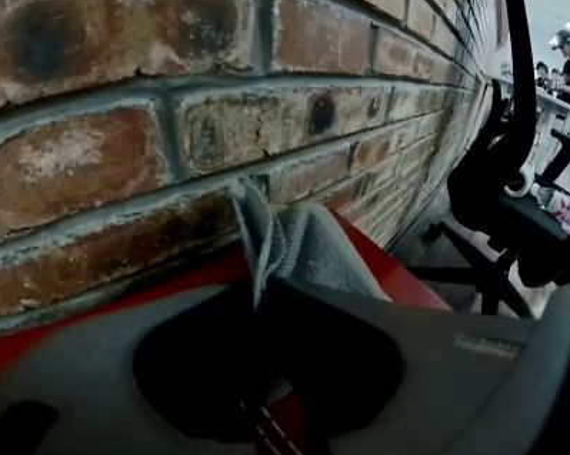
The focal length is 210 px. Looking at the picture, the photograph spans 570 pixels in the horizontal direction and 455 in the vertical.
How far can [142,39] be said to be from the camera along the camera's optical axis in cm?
5.3

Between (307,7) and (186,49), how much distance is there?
3.28 inches

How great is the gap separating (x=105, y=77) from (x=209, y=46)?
5.0 cm

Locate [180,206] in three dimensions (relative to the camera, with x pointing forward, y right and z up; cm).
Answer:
(12.1, -6.3, 1.1)

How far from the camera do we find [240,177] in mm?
140

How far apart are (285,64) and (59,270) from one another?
186mm

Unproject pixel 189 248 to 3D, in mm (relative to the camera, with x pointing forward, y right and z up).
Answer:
(149, -68, -18)

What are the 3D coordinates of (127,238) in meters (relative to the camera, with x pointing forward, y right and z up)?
(0.110, -0.092, -0.011)

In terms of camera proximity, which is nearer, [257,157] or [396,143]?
[257,157]

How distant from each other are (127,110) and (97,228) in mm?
68

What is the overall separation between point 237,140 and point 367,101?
0.15 meters

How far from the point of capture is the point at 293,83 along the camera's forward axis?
118 millimetres

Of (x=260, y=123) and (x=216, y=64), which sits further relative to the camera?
(x=260, y=123)

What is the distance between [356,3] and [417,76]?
0.20 m

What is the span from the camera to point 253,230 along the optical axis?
10.6 centimetres

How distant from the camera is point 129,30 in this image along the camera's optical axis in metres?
0.05

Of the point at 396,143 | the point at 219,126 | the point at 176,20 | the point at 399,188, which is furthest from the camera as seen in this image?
the point at 399,188

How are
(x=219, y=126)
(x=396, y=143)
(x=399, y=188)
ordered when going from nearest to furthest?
(x=219, y=126)
(x=396, y=143)
(x=399, y=188)

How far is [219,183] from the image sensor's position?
0.430 ft

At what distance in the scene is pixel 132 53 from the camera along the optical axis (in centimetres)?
5.5

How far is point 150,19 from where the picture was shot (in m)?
0.05

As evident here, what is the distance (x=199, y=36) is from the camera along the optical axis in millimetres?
67

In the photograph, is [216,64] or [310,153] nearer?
[216,64]
